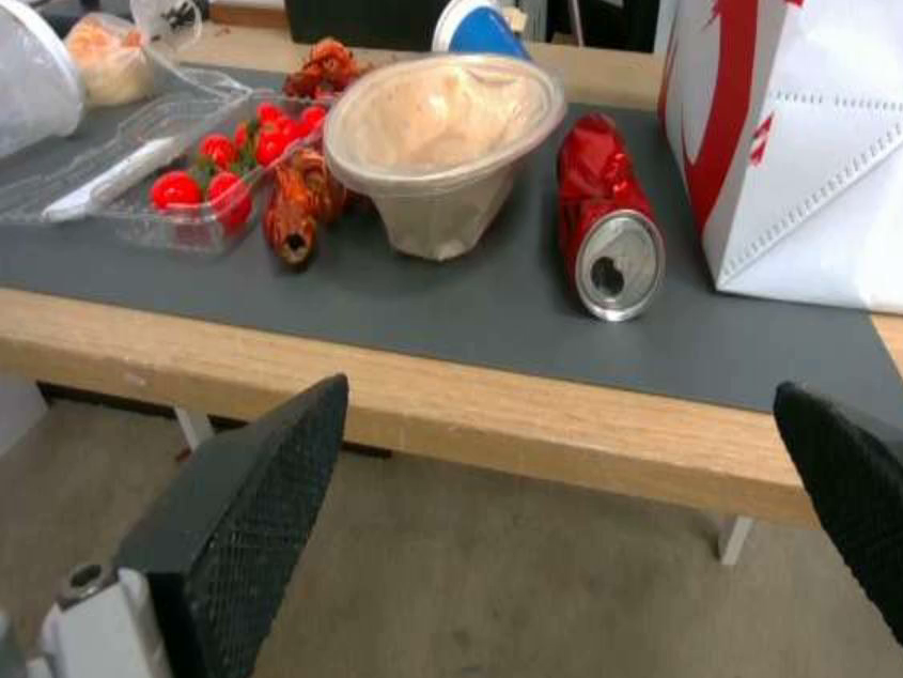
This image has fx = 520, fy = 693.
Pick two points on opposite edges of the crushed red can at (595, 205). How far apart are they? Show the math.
True size ≈ 13.0 cm
Opposite edges: (568, 133), (636, 314)
Apparent size = √((636 - 568)² + (314 - 133)²) = 193 px
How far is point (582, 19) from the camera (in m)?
2.680
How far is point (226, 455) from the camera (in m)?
0.087
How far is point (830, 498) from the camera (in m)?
0.103
